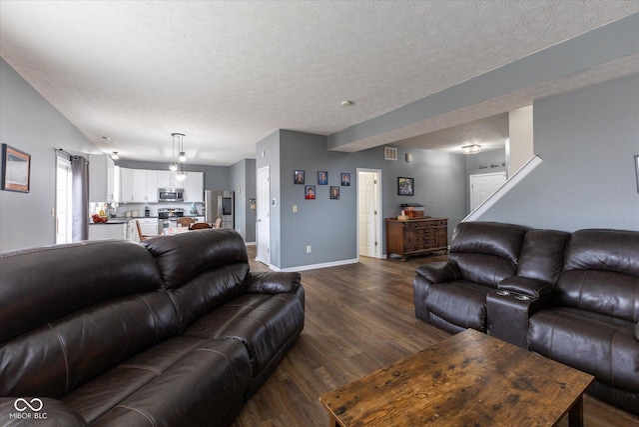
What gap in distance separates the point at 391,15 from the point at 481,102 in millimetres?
1600

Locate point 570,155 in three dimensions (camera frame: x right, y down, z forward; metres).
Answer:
(2.53, -0.58, 2.71)

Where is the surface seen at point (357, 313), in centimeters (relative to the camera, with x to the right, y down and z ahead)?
(45, 117, 315)

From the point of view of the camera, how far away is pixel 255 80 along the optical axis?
2988 millimetres

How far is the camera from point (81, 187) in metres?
4.50

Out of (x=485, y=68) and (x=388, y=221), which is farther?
(x=388, y=221)

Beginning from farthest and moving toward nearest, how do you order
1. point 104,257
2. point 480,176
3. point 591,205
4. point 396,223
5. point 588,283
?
point 480,176 > point 396,223 > point 591,205 > point 588,283 > point 104,257

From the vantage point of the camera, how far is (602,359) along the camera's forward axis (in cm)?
164

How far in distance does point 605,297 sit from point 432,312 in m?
1.28

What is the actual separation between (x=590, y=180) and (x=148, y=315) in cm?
387

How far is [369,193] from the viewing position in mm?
6516

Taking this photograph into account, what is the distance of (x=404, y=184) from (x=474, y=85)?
12.1 ft

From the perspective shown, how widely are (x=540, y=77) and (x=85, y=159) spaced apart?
6.45 metres

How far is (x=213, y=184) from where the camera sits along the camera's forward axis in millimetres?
9094

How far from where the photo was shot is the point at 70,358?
1211 millimetres

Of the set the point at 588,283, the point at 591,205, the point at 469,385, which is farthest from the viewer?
the point at 591,205

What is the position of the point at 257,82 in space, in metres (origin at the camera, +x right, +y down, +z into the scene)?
(-0.70, -1.47, 3.04)

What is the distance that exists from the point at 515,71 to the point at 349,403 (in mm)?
3230

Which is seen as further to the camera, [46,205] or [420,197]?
[420,197]

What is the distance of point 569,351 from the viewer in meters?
1.78

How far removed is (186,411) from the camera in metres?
1.13

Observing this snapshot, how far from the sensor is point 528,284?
2.21m

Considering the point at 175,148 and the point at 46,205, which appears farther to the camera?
the point at 175,148
